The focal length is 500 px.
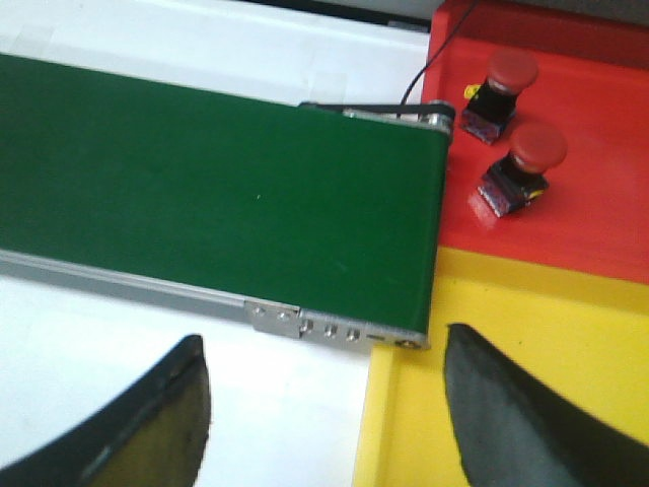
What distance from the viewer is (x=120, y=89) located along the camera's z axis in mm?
357

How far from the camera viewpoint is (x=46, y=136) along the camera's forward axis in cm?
34.0

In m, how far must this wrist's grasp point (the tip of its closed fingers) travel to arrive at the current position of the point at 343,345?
0.247

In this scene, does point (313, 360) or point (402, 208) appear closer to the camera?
point (402, 208)

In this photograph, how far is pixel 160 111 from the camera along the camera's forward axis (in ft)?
1.152

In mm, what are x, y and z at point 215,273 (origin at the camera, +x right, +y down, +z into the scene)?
(-64, 25, 304)

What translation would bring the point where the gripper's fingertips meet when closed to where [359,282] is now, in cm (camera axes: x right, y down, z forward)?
(2.0, -0.1, 18.7)

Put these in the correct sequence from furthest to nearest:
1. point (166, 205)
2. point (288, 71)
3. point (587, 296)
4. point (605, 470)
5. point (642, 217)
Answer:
point (288, 71), point (642, 217), point (587, 296), point (166, 205), point (605, 470)

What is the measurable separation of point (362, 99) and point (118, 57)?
0.739ft

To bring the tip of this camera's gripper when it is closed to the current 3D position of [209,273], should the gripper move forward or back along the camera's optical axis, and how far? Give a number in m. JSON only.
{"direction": "forward", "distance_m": 0.187}

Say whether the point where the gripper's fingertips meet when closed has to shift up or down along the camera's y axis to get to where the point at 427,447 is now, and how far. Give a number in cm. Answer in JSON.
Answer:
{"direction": "down", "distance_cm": 10.9}

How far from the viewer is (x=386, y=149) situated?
1.125 feet

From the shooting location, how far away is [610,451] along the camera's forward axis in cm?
6.6

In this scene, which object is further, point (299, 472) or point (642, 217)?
point (642, 217)

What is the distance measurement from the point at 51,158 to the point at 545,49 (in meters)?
0.429

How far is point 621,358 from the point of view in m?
0.355

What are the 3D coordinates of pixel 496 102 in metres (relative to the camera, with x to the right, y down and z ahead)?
(0.135, -0.099, 0.387)

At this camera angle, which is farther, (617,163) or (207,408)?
(617,163)

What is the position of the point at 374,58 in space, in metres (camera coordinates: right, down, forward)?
(0.050, -0.162, 0.468)

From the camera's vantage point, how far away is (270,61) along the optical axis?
462 mm

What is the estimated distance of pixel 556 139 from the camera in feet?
1.109

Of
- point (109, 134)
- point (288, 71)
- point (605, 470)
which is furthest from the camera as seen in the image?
point (288, 71)

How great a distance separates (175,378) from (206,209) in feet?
0.783

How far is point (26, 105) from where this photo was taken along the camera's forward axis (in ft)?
1.149

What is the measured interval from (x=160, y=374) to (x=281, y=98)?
0.381m

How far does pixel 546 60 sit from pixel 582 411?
0.468 meters

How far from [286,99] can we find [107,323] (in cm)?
23.5
